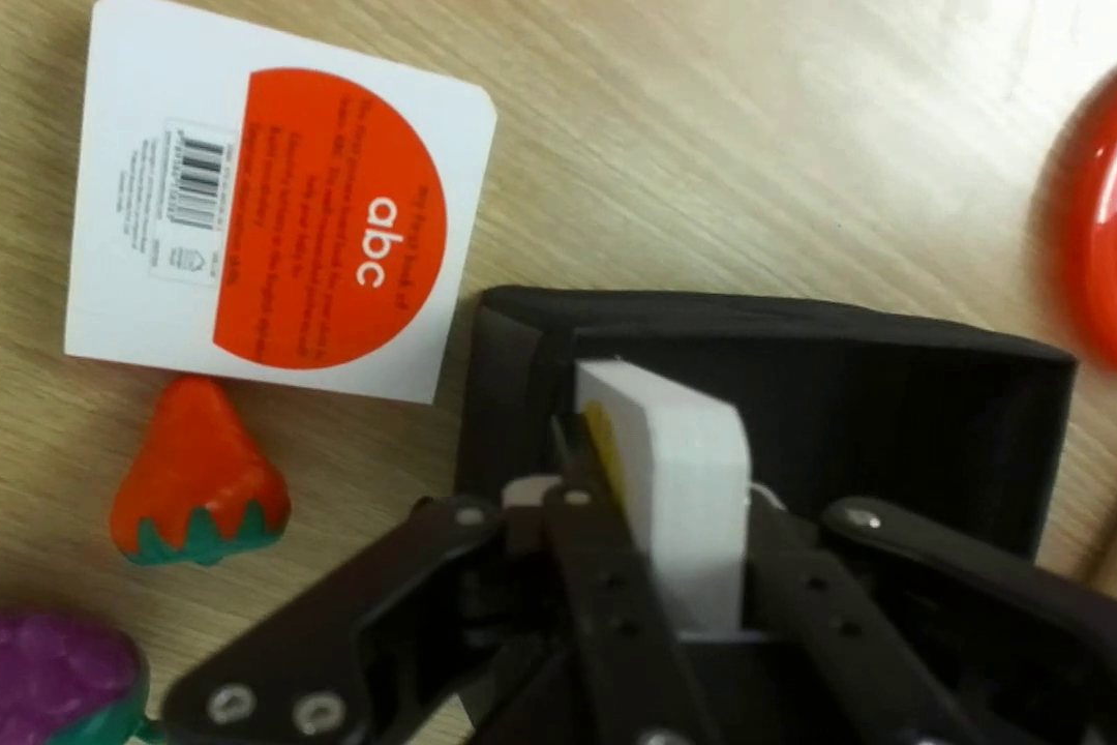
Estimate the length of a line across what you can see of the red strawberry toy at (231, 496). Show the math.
True span ≈ 4.2 cm
Edges: (136, 453), (286, 521)
Span in the image = √((286 - 136)² + (521 - 453)²) = 165 px
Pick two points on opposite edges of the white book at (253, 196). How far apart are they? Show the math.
True span ≈ 10.0 cm
Edges: (79, 172), (472, 228)
Span in the image = √((472 - 79)² + (228 - 172)²) = 397 px
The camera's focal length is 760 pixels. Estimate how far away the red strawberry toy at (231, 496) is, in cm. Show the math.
Depth = focal length · true span / span in the image = 760 · 4.2 / 165 = 19.3 cm
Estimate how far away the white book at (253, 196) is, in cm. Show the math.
Depth = focal length · true span / span in the image = 760 · 10.0 / 397 = 19.1 cm
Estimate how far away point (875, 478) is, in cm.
27.5
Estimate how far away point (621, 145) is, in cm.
23.6
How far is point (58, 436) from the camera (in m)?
0.212
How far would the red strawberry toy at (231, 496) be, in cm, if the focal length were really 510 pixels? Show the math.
Depth = focal length · true span / span in the image = 510 · 4.2 / 165 = 13.0 cm
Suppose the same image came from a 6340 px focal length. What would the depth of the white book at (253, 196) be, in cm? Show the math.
Depth = focal length · true span / span in the image = 6340 · 10.0 / 397 = 159.7 cm
